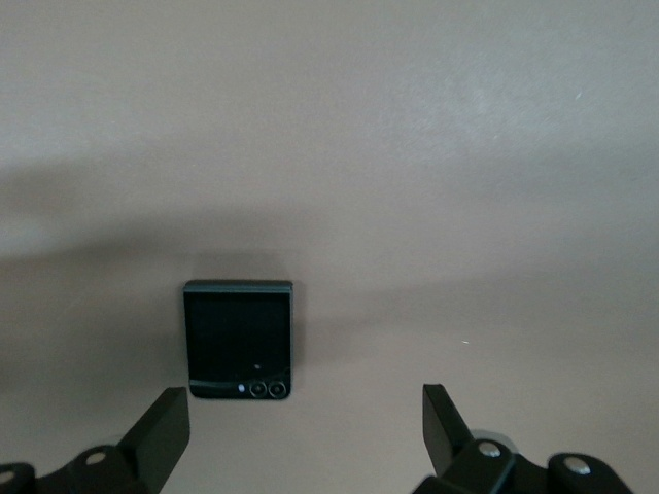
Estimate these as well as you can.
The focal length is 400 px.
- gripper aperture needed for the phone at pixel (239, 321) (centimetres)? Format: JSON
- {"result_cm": 7.0}
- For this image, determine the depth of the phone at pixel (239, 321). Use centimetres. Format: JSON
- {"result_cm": 26.3}
